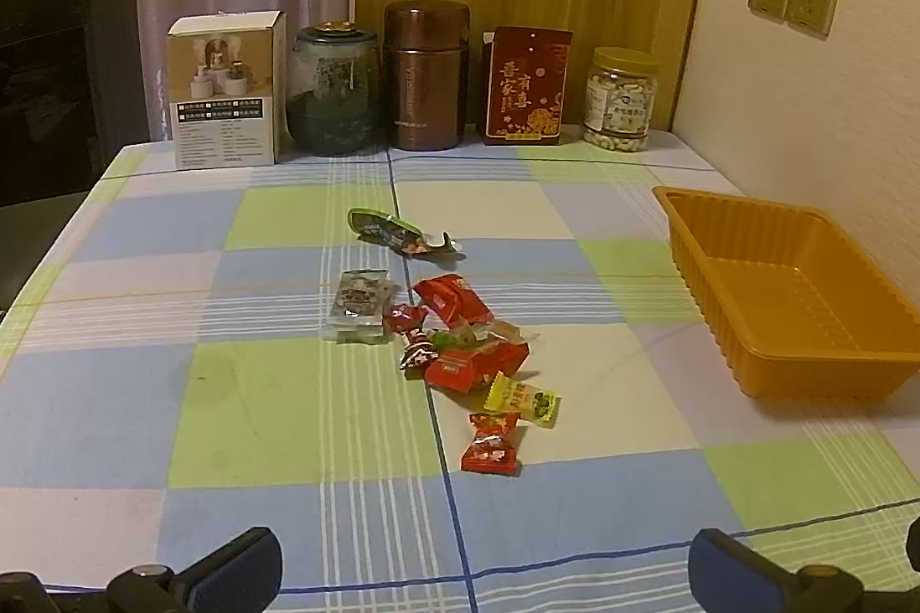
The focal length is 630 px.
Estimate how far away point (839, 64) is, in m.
0.550
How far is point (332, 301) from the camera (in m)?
0.512
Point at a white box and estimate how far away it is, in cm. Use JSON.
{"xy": [225, 61], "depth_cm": 61.7}
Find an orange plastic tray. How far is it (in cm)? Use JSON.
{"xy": [803, 314], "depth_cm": 55.2}
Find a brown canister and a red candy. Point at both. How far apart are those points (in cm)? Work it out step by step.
Brown canister: pixel (426, 34), depth ≈ 68.5 cm
Red candy: pixel (491, 450), depth ≈ 38.2 cm
Gap in the image plane ≈ 47.5 cm
Depth gap = 68.5 − 38.2 = 30.3 cm
Straight-line distance = √(gap in the image plane² + depth gap²) = √(47.5² + 30.3²) = 56.3 cm
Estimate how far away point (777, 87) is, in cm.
66.7
